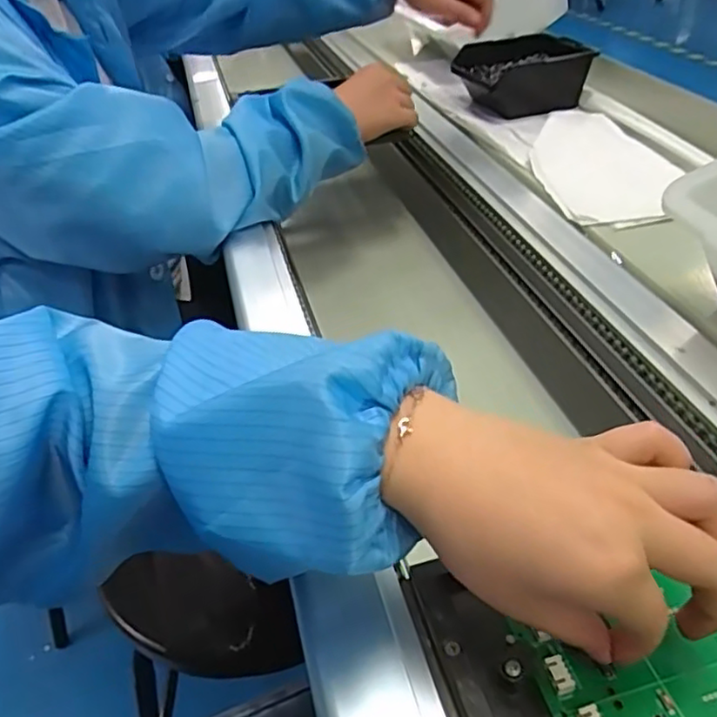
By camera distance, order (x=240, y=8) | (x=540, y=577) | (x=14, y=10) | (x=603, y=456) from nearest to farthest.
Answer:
(x=540, y=577) → (x=603, y=456) → (x=14, y=10) → (x=240, y=8)

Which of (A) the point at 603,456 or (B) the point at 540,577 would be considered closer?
(B) the point at 540,577

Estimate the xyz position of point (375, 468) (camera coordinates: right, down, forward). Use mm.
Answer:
(6, 38, 225)

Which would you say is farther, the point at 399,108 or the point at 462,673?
the point at 399,108

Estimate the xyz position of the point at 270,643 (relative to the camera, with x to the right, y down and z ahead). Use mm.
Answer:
(-73, 236, 537)

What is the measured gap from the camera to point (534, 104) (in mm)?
781

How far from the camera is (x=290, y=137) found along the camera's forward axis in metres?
0.626

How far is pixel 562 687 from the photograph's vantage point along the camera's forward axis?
0.848ft

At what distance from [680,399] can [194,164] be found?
40.6cm

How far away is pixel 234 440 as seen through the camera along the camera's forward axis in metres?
0.236

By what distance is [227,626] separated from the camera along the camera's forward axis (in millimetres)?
534

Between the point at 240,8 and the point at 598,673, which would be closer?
the point at 598,673

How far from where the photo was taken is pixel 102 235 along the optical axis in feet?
1.789

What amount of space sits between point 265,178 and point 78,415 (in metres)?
0.380

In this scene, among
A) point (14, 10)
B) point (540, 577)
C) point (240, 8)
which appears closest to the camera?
point (540, 577)

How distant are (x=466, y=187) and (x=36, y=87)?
0.398 metres

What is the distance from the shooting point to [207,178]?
548mm

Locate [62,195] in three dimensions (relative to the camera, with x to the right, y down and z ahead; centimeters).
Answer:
(-22.9, -12.6, 50.2)

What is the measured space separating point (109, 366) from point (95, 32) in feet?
1.813

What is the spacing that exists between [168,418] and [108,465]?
0.037 metres

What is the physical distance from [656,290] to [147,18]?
66.3 centimetres

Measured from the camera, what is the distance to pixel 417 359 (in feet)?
0.857

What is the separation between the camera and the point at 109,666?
3.781 feet
